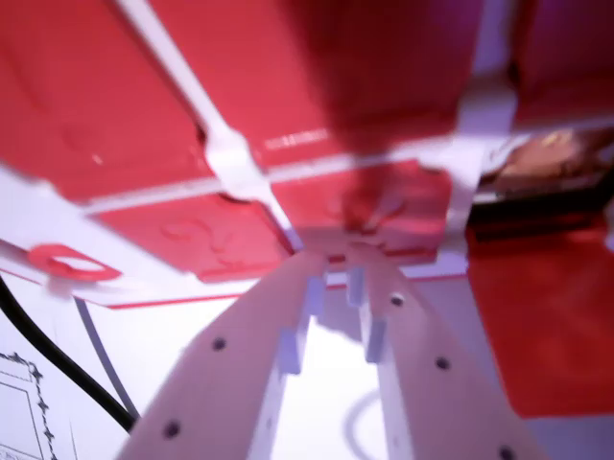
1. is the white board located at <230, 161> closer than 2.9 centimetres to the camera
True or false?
false
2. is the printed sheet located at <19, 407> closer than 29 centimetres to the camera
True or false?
true
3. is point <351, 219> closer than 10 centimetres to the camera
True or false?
true
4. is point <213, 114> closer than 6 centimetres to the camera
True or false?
true
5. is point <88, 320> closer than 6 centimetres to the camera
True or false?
false
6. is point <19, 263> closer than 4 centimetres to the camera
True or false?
false
